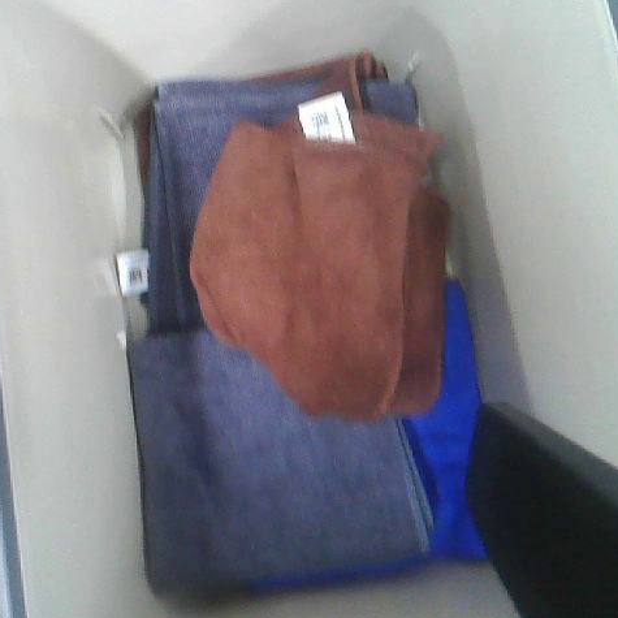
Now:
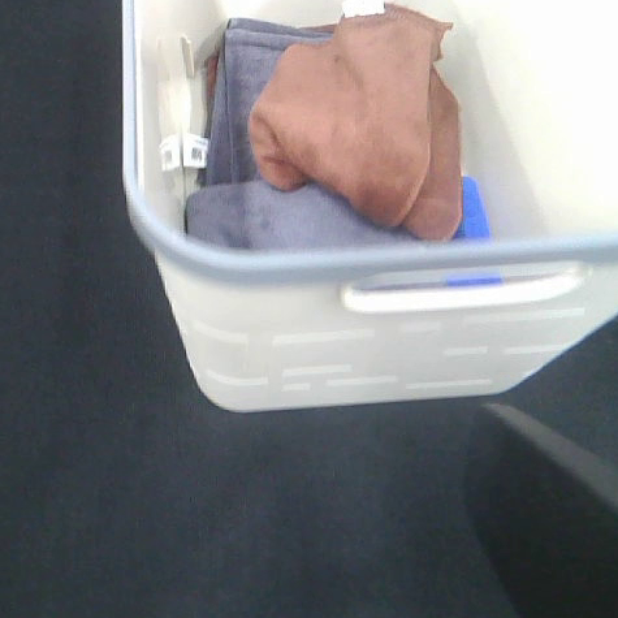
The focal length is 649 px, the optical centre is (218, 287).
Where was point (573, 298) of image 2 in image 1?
out of view
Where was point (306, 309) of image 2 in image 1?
out of view
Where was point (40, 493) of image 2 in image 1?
out of view
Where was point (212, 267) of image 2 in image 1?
out of view
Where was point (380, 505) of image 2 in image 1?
out of view
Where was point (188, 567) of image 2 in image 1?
out of view
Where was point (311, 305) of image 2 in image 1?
out of view
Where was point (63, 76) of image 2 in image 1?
out of view
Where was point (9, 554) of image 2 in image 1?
out of view
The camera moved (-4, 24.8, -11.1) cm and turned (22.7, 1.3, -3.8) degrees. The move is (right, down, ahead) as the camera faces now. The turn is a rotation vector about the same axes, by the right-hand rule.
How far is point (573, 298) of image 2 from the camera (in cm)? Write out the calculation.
In image 1: out of view, so can't triangulate
Depth ≈ 28.0 cm
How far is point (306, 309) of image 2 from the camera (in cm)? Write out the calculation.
In image 1: out of view, so can't triangulate
Depth ≈ 26.8 cm
